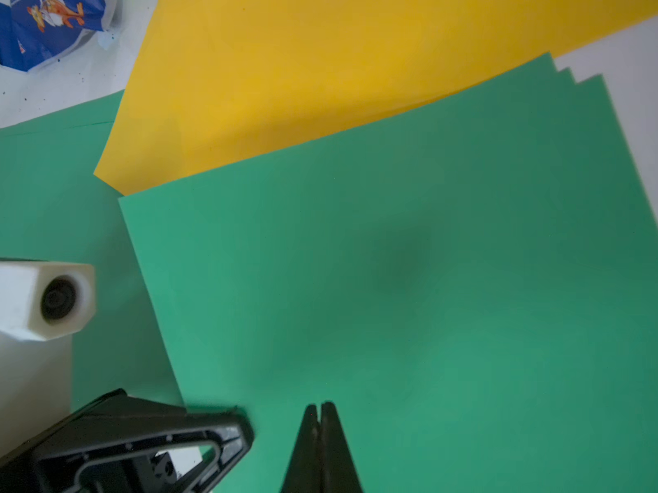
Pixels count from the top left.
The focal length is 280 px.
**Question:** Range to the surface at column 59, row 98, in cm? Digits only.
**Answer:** 26.4

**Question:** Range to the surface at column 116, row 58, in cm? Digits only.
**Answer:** 23.9

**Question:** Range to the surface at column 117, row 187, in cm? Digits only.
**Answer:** 23.2

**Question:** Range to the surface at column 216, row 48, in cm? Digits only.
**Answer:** 20.3

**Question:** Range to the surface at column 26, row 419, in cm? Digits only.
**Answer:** 11.4

